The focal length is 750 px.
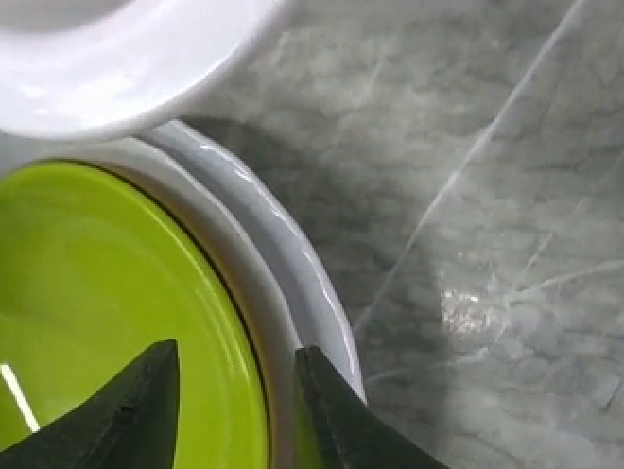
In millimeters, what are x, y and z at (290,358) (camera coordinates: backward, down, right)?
(-214, 36, -7)

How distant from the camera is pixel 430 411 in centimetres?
25.1

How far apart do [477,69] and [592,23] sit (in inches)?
1.30

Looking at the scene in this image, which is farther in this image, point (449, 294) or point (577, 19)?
point (449, 294)

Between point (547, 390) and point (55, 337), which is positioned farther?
point (55, 337)

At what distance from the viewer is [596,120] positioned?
0.216 meters

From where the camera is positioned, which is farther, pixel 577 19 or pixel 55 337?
pixel 55 337

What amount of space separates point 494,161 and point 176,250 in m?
0.099

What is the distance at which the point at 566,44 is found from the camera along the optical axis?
21.6 cm

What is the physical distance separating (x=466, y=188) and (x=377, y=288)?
4.5cm

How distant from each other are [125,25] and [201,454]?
0.186 meters

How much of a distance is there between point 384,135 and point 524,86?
0.045 m

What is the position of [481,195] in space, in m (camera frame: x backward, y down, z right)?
(-0.233, -0.012, 0.051)

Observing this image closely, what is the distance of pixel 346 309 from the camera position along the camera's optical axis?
259 millimetres

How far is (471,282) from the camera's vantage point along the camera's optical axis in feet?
0.780

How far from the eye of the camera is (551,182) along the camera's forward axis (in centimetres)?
22.3

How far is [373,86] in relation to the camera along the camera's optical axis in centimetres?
24.2

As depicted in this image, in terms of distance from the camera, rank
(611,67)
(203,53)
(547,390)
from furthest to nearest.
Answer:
(547,390), (611,67), (203,53)

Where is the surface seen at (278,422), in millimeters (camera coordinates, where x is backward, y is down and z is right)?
(-218, 56, -10)

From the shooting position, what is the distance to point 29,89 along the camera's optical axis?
0.082 m

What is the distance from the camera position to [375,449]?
91 mm

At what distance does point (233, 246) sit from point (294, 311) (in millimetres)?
26

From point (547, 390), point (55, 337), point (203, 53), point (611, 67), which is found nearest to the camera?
point (203, 53)
